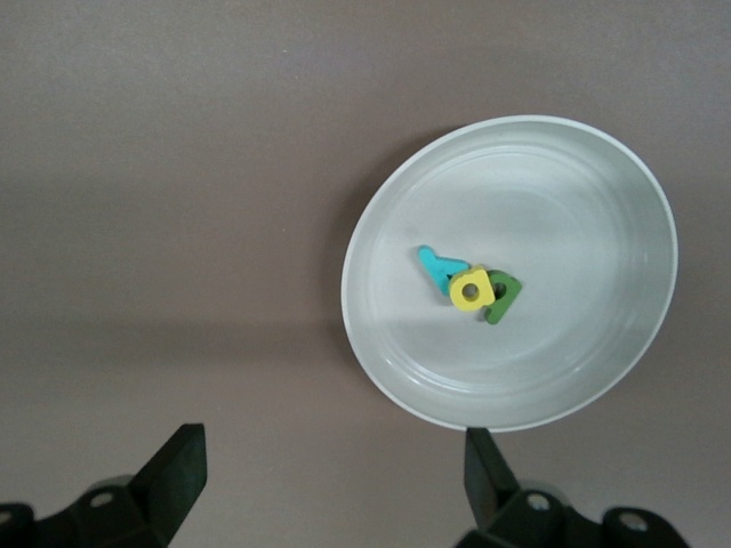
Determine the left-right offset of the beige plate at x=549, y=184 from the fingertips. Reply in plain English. 11.8 centimeters to the right, roughly.
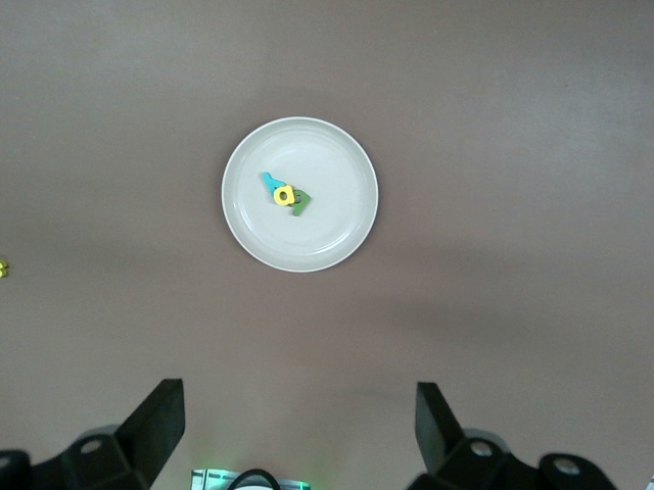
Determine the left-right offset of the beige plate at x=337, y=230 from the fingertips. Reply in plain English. 2.5 centimeters to the right, roughly.
